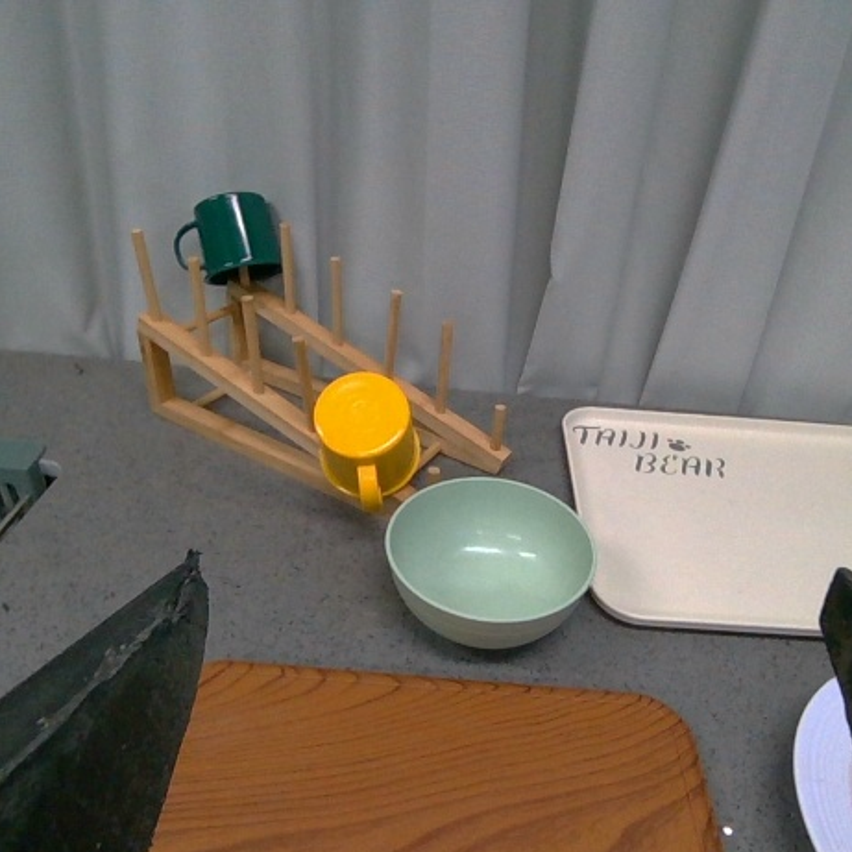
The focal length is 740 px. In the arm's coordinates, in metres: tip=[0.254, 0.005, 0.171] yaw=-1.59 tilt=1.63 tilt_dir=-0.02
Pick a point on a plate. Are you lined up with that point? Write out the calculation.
Plate: pixel (821, 786)
Where the gripper would land if lowered straight down: below the picture
Gap right in the picture ≈ 0.193 m
Gap up in the picture ≈ 0.178 m
Picture right, in the arm's axes = (cos(yaw), sin(yaw)) = (cos(-1.59), sin(-1.59)) = (-0.019, -1.000)
Picture up, in the arm's axes = (-sin(yaw), cos(yaw)) = (1.000, -0.019)
Move = gap right × picture right + gap up × picture up = 0.193 × (-0.019, -1.000) + 0.178 × (1.000, -0.019) = (0.174, -0.196) m
Goal = tip + move = (0.254, 0.005) + (0.174, -0.196) = (0.428, -0.191) m
Length of the move = √(0.174² + (-0.196)²) = 0.262 m
Lined up (within 0.02 m)? 0.262 ≥ 0.02, so no
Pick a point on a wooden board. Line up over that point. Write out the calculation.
Wooden board: pixel (320, 777)
Where the gripper would land if lowered straight down: below the picture
Gap right in the picture ≈ -0.066 m
Gap up in the picture ≈ 0.184 m
Picture right, in the arm's axes = (cos(yaw), sin(yaw)) = (cos(-1.59), sin(-1.59)) = (-0.019, -1.000)
Picture up, in the arm's axes = (-sin(yaw), cos(yaw)) = (1.000, -0.019)
Move = gap right × picture right + gap up × picture up = -0.066 × (-0.019, -1.000) + 0.184 × (1.000, -0.019) = (0.185, 0.063) m
Goal = tip + move = (0.254, 0.005) + (0.185, 0.063) = (0.439, 0.068) m
Length of the move = √(0.185² + 0.063²) = 0.195 m
Already lined up (within 0.02 m)? 0.195 ≥ 0.02, so no
